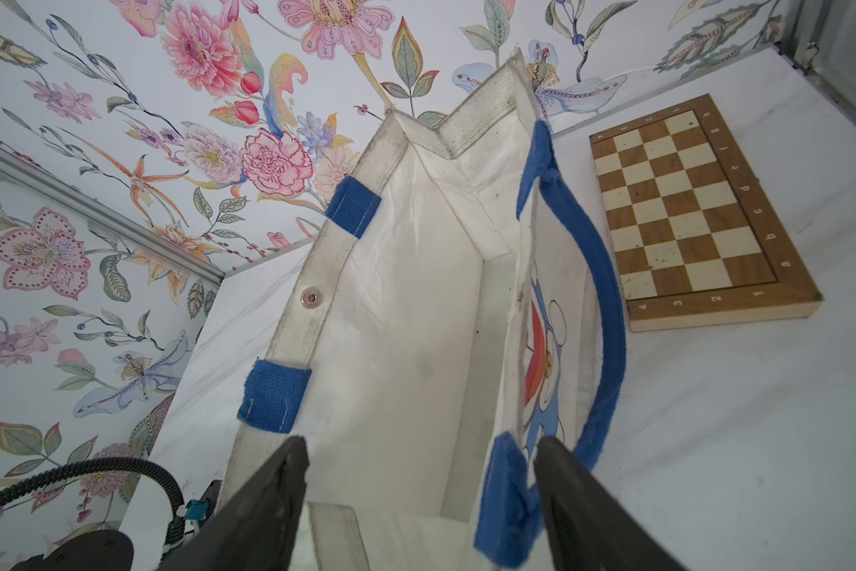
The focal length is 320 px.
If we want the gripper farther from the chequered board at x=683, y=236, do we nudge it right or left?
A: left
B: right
A: left
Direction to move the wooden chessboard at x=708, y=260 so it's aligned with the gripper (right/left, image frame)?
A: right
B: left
B: left
